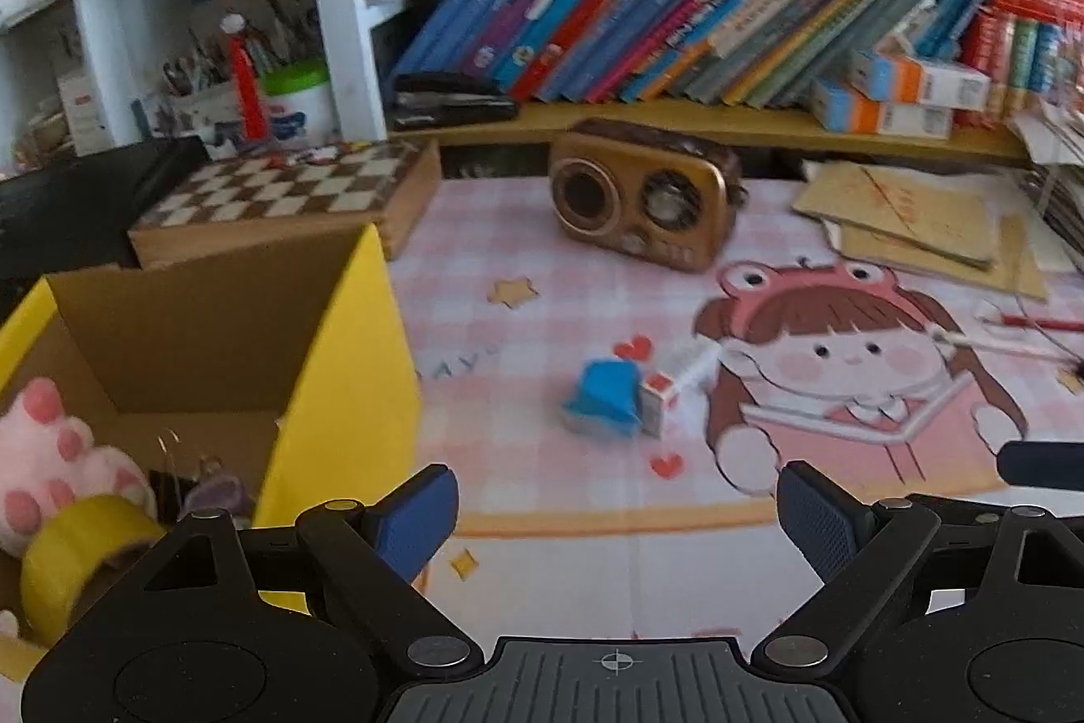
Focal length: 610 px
What length does the brown retro radio have, in millimetres? Digits only.
=> 137
I'd like to know the width of the brown retro radio. Measure in millimetres. Digits only.
=> 91
how far is it the brown retro radio at column 651, row 194 to the yellow tape roll at column 116, row 530
Measure in millimetres. Digits only.
=> 366
